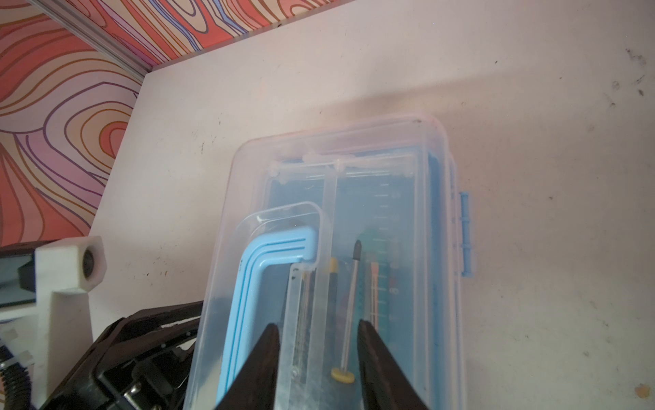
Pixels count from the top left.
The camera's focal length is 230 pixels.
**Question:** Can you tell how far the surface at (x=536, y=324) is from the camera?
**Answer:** About 16.7 cm from the camera.

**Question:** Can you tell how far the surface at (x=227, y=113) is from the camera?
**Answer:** About 39.7 cm from the camera.

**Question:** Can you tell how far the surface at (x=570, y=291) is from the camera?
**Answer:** About 16.4 cm from the camera.

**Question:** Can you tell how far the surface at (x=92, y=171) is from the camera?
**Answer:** About 55.6 cm from the camera.

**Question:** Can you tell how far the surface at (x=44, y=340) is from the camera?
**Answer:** About 13.5 cm from the camera.

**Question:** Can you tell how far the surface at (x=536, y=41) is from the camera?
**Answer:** About 21.5 cm from the camera.

